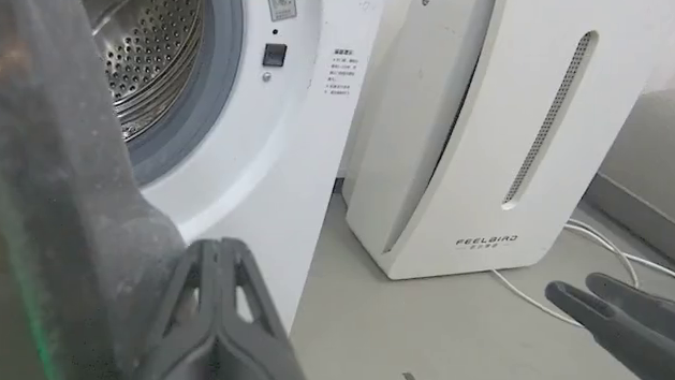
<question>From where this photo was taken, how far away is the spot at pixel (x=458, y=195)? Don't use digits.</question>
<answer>Ninety-four centimetres.</answer>
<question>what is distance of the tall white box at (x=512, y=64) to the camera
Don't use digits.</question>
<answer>Eighty-four centimetres.</answer>
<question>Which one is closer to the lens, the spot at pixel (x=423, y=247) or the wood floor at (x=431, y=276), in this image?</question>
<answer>No wood floor in view.</answer>
